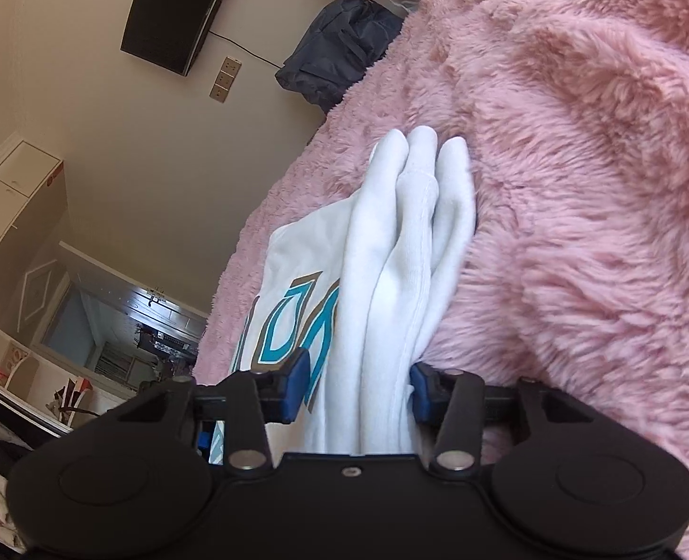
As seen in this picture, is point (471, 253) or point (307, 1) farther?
point (307, 1)

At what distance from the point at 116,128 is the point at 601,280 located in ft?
8.19

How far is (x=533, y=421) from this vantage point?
0.07 metres

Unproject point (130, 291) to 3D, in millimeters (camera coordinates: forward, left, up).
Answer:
(2910, 2033, -113)

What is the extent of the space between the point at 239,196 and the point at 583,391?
7.397 feet

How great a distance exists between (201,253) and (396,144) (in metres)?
2.69

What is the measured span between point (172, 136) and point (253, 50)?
78.0 cm

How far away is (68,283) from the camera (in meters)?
3.04

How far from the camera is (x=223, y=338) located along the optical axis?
68.7cm

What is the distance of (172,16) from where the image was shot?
1140mm

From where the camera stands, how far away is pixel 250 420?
2.78 inches

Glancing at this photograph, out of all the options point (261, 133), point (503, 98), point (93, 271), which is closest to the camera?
point (503, 98)

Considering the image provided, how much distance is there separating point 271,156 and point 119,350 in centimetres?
429.9

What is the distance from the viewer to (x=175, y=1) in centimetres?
107.6

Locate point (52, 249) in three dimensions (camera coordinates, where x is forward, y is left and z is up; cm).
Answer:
(244.0, 272.8, 27.2)

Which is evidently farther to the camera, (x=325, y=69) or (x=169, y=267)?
(x=169, y=267)

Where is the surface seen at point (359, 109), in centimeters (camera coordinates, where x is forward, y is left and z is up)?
(49.9, -2.2, 26.2)

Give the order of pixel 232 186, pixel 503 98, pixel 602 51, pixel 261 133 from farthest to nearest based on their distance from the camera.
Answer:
pixel 232 186 → pixel 261 133 → pixel 503 98 → pixel 602 51

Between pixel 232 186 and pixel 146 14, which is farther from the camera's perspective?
pixel 232 186

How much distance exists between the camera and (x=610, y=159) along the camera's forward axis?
10.1cm

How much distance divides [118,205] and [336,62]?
81.74 inches

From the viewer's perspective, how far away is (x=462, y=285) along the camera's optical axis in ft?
0.45

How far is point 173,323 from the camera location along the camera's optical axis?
10.836ft
